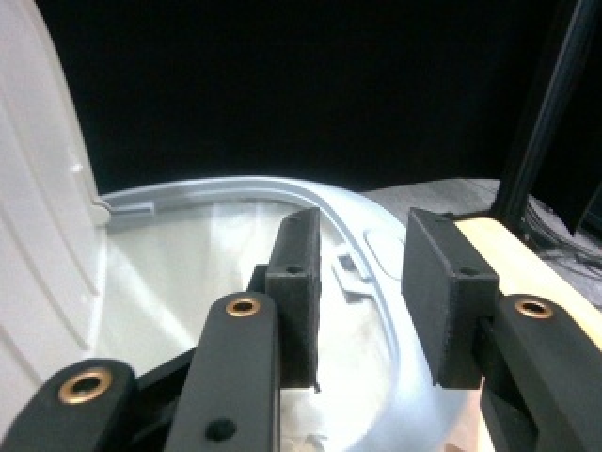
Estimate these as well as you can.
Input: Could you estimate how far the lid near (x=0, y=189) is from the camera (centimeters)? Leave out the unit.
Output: 14.4
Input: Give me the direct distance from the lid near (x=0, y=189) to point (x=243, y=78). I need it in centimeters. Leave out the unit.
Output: 111.4
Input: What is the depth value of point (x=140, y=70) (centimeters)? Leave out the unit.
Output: 109.9
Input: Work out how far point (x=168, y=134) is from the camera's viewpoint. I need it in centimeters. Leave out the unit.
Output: 121.6
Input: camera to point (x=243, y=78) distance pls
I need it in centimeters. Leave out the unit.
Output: 117.7
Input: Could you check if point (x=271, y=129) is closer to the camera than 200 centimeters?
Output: yes
